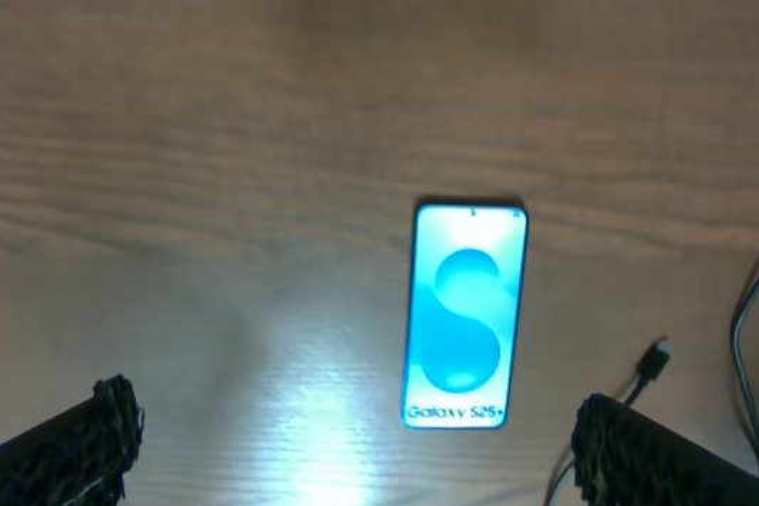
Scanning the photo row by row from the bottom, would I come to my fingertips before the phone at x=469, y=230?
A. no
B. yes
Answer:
B
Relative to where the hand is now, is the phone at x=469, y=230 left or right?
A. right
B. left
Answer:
A
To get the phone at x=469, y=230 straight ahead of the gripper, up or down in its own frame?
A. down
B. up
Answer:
A
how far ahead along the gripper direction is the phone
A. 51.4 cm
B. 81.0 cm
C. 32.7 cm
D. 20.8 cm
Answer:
D
